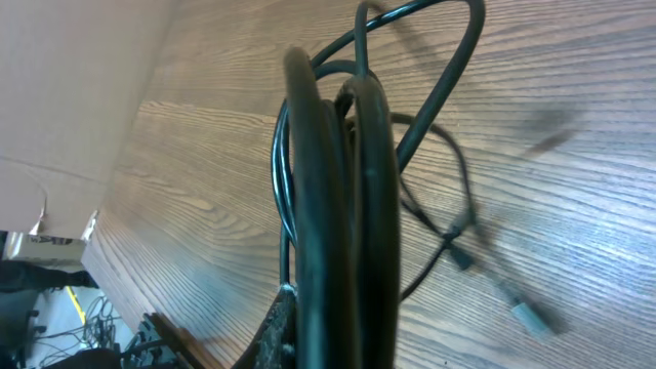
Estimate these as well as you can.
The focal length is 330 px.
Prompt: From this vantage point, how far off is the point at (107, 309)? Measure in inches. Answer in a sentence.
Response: The point at (107, 309) sits about 94.5 inches away.

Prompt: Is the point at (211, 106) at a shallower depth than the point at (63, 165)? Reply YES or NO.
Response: YES.

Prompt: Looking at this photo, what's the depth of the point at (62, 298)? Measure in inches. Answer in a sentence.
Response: The point at (62, 298) sits about 113.1 inches away.

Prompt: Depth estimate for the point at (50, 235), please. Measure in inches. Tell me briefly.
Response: 30.3 inches from the camera.

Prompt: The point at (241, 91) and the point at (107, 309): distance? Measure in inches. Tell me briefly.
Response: Straight line: 101.0 inches.

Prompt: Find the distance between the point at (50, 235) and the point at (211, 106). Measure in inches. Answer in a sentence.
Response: The distance is about 20.7 inches.

